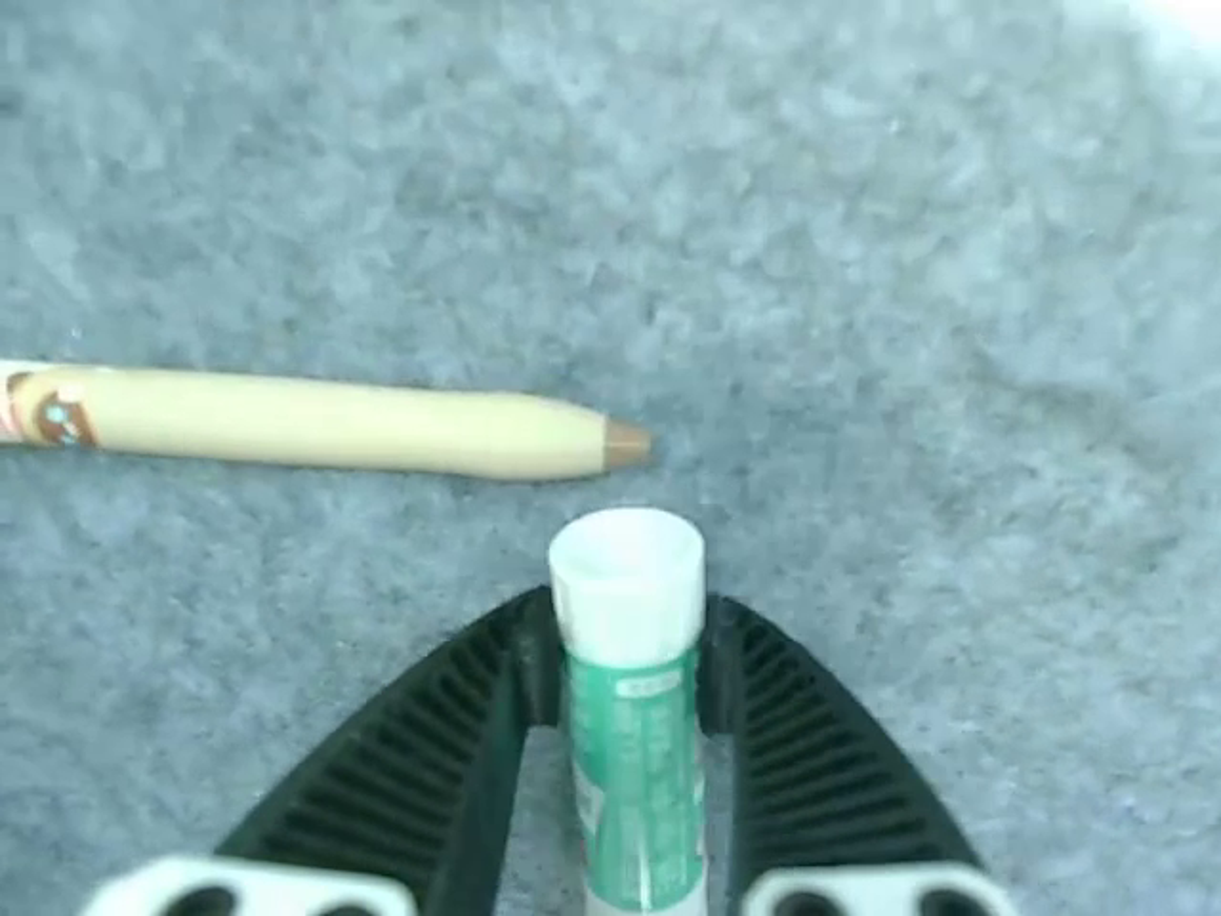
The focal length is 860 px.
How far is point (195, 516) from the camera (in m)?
0.124
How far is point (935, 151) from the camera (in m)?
0.097
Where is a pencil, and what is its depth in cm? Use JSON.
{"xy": [327, 422], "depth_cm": 10.6}
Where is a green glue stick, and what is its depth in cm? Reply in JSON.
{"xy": [630, 766], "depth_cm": 11.7}
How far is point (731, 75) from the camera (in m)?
0.094
